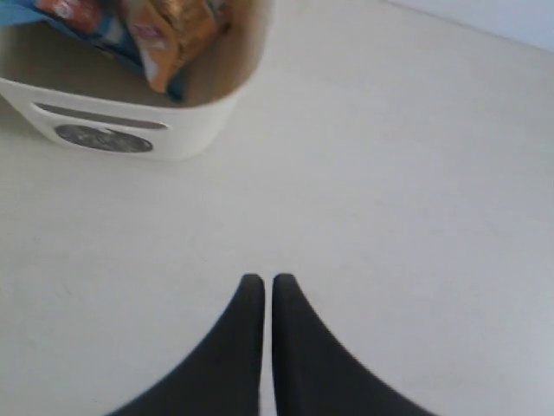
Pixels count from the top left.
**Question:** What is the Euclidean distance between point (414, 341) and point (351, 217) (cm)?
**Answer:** about 12.4 centimeters

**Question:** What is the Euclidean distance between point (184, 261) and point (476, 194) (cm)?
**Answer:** about 30.0 centimeters

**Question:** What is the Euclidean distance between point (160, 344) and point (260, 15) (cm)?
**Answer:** about 25.6 centimeters

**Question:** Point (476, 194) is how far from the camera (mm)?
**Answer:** about 442 millimeters

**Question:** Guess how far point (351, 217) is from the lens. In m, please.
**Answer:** about 0.403 meters

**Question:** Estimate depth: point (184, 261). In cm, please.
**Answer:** about 35.9 centimeters

